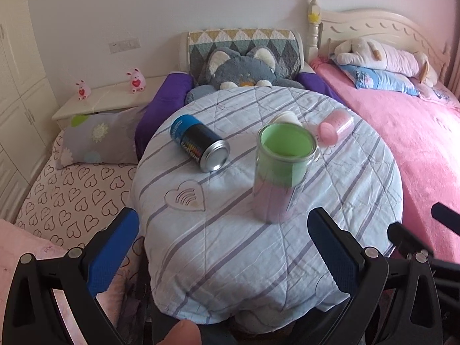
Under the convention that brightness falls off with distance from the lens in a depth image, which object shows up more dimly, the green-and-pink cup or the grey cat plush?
the grey cat plush
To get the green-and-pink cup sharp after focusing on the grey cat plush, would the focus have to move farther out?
no
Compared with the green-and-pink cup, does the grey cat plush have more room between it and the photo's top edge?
no
